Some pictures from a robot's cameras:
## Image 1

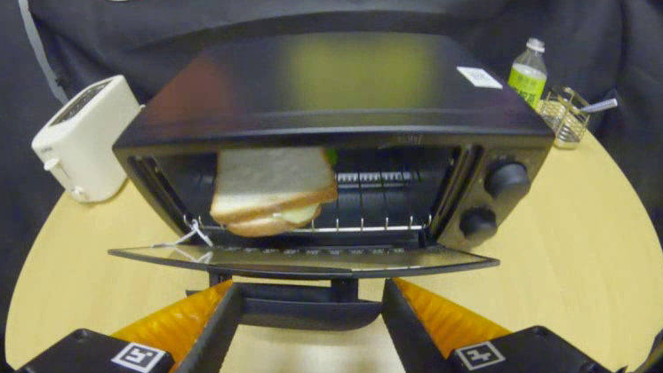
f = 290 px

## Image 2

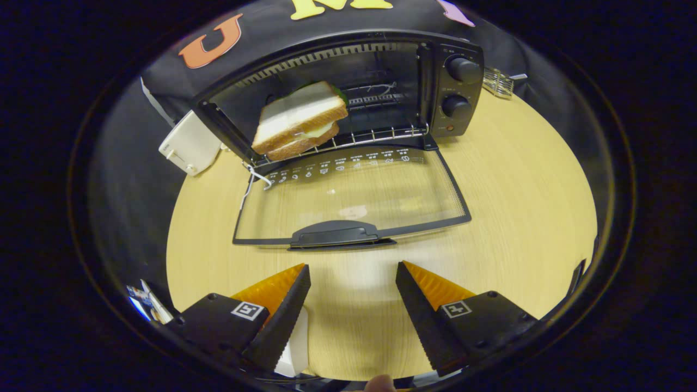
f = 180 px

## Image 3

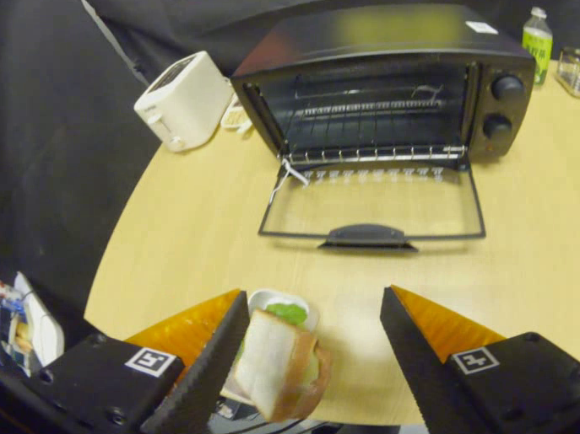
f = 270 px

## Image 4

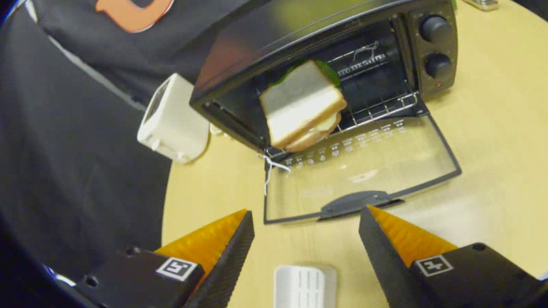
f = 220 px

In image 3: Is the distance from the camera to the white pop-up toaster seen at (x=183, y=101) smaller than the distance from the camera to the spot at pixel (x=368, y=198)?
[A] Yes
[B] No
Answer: B
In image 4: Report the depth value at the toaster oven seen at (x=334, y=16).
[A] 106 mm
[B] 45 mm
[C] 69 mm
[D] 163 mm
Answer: D
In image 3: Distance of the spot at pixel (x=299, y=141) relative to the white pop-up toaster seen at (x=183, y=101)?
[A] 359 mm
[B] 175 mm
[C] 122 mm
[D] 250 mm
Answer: D
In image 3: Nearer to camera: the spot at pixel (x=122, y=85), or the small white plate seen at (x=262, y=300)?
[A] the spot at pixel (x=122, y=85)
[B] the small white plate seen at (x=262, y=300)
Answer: B
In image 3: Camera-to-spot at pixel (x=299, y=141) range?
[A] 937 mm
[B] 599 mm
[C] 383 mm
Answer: C
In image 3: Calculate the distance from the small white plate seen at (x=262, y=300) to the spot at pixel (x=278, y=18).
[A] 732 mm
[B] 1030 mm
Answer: A
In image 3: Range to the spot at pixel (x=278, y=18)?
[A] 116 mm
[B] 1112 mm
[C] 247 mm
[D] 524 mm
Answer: D
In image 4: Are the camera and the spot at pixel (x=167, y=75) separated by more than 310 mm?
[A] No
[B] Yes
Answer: B
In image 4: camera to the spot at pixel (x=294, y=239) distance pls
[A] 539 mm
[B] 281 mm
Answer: B
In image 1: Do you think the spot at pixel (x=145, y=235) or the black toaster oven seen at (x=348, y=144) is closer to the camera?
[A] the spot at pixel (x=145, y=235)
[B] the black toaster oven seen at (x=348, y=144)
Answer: B
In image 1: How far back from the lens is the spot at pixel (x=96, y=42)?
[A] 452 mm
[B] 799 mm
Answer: A
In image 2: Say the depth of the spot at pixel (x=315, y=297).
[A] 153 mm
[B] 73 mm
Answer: A
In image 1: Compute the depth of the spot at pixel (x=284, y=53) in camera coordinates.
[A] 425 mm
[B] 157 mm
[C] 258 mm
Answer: C
